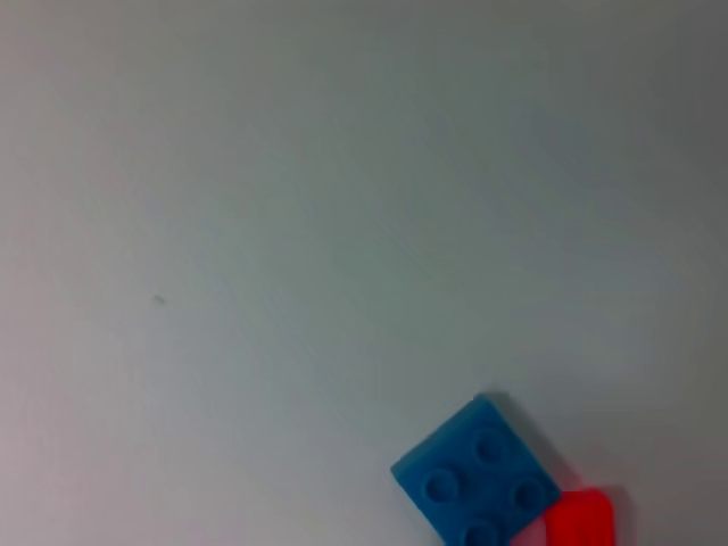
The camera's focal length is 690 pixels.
measured depth of the blue block @ [478, 471] = 6.7 in
distance camera to pixel [87, 445] = 6.6 in
camera depth of pixel [652, 494] = 7.3 in
